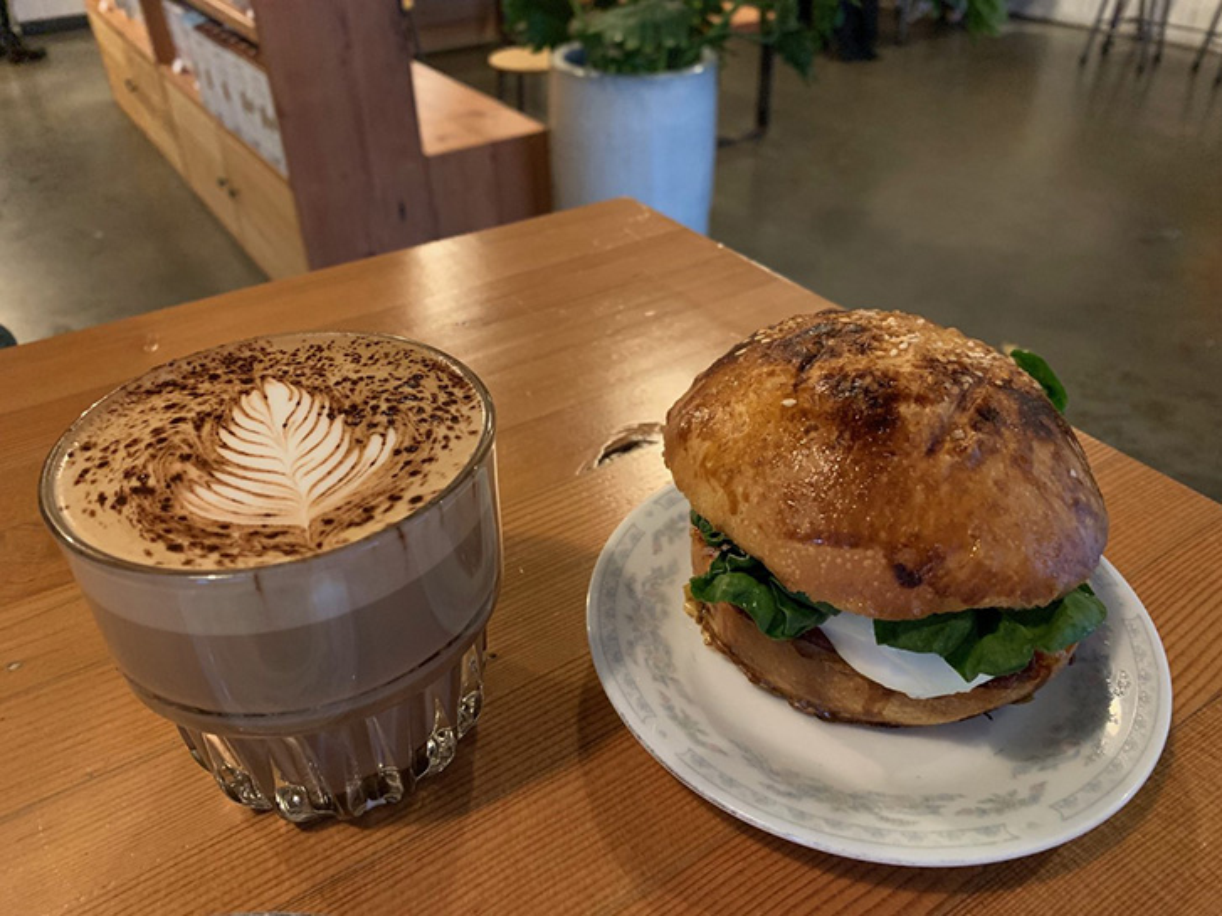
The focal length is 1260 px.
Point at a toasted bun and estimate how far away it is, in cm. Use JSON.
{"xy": [888, 466], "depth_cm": 30.6}
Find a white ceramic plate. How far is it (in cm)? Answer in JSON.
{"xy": [874, 765], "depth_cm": 31.4}
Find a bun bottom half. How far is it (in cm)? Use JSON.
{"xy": [839, 679], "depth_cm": 32.0}
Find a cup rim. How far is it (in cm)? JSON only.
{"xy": [261, 568], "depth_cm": 25.4}
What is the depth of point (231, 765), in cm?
30.5
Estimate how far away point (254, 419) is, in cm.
30.3
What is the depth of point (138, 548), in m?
0.263
